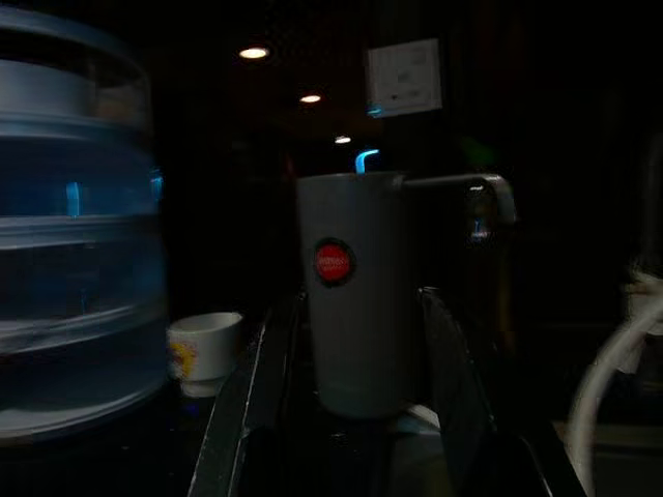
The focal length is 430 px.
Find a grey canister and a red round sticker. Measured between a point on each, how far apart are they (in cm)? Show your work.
Grey canister: pixel (353, 214), depth ~ 39.4 cm
Red round sticker: pixel (335, 264), depth ~ 40.1 cm
Offset in the image plane ~ 5.0 cm
Depth offset = 40.1 - 39.4 = 0.7 cm
Distance = sqrt(offset in the image plane**2 + depth offset**2) = sqrt(5.0**2 + 0.7**2) = 5.0 cm
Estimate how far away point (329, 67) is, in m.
0.54
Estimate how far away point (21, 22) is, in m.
0.43
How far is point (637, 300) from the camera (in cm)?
41.6
